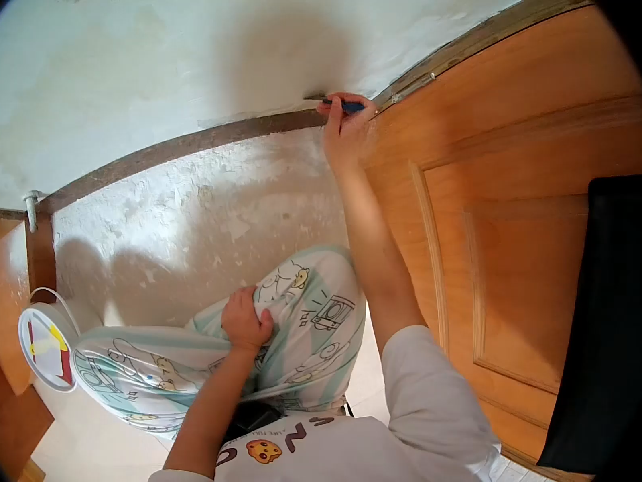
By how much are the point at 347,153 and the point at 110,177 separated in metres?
0.459

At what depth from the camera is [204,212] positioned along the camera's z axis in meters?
0.472

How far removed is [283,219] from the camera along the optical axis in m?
0.540

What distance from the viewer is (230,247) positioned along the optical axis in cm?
49.6

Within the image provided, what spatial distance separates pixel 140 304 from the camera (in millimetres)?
416

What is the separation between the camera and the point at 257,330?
0.383 meters

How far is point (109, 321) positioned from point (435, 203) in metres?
0.737

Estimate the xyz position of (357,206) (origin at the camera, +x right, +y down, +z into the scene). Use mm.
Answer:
(52, -49, 344)

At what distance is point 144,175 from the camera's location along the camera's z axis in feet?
1.362

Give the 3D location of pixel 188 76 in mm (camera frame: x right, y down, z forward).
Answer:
(-148, -191, 206)

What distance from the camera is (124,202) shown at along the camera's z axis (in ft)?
1.302

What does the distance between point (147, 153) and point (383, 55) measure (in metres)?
0.437

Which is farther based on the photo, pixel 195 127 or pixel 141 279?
pixel 141 279

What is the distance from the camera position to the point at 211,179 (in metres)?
0.474

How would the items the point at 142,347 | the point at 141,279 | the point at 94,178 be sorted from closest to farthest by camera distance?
the point at 142,347, the point at 94,178, the point at 141,279

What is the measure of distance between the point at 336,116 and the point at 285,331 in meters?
0.334

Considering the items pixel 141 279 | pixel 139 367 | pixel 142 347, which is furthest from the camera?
pixel 141 279

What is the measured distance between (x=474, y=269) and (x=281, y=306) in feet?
1.122

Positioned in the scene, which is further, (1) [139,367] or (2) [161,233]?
(2) [161,233]

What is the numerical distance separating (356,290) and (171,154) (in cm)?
44.5

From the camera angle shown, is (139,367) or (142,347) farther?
(142,347)

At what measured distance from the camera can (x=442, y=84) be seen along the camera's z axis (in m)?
0.304

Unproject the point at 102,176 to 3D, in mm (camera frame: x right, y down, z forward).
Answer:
(-427, -128, 329)
